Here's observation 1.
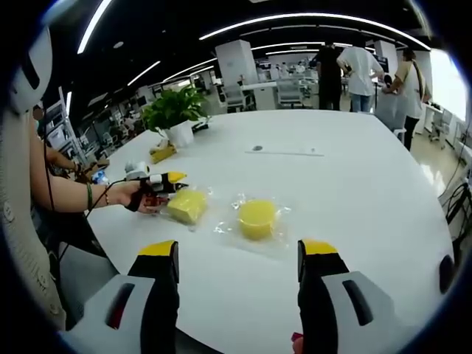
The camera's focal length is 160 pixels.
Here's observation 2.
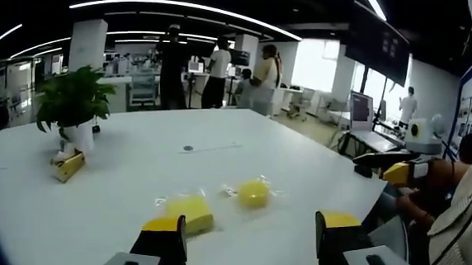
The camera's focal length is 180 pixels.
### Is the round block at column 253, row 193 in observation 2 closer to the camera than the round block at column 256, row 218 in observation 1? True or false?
false

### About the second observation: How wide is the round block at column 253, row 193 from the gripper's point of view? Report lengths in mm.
86

